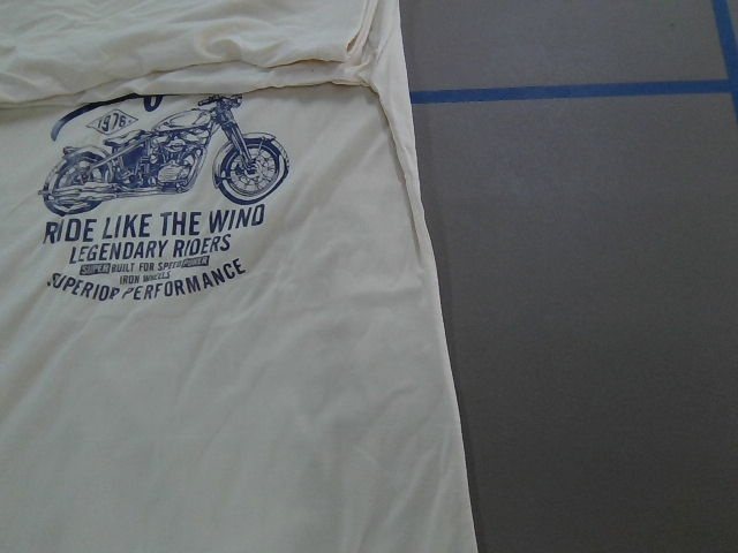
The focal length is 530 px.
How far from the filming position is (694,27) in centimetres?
36.5

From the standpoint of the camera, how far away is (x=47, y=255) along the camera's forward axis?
1.149ft

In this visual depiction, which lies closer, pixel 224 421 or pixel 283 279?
pixel 224 421

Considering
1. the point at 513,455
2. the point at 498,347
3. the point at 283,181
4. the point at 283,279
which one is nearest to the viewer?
the point at 513,455

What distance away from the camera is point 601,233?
12.73 inches

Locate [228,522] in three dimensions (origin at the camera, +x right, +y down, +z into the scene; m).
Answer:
(-0.077, 0.134, 0.288)

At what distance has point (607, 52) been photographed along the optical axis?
1.197 ft

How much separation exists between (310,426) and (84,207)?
21.6 centimetres

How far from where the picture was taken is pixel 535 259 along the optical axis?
322 mm

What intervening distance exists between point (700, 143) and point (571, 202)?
9.2 centimetres

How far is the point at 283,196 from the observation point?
0.349 m

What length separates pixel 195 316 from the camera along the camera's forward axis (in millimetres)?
327

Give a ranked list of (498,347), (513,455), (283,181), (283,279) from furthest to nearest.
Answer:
(283,181) → (283,279) → (498,347) → (513,455)

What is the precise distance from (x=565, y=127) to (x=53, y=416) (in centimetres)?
36.4

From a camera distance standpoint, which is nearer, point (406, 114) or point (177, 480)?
point (177, 480)

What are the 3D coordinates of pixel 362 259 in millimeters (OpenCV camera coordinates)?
(-5, -9, 334)

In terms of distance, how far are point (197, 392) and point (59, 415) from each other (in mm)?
83

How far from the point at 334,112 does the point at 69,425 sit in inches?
10.21

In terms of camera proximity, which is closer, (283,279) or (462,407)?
(462,407)

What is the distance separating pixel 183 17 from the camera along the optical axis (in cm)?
40.5

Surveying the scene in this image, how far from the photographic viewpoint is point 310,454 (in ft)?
0.972

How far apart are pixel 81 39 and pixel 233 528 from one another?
0.369 meters

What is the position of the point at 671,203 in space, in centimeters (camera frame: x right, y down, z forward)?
(18.4, -4.4, 32.5)
